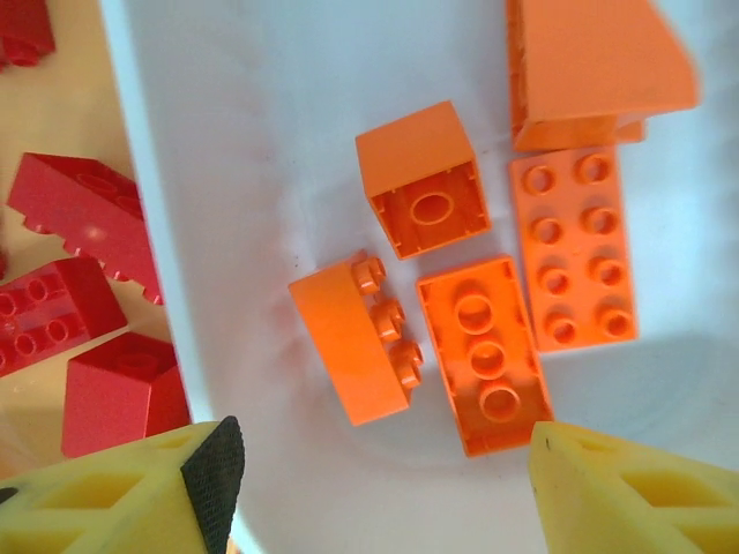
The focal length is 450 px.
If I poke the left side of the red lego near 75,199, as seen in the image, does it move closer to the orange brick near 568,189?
yes
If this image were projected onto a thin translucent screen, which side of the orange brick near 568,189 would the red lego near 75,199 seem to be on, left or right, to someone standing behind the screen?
right
